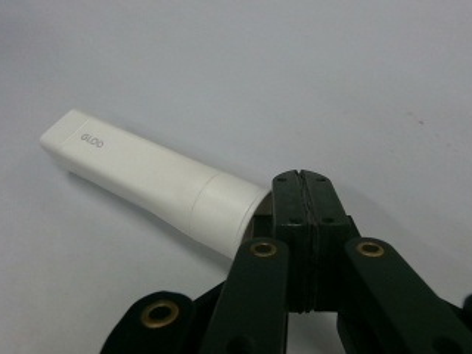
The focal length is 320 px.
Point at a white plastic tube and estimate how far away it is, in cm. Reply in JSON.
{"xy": [205, 201], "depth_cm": 8.6}
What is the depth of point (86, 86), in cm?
16.0
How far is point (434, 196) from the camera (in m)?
0.118
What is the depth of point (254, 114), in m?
0.144
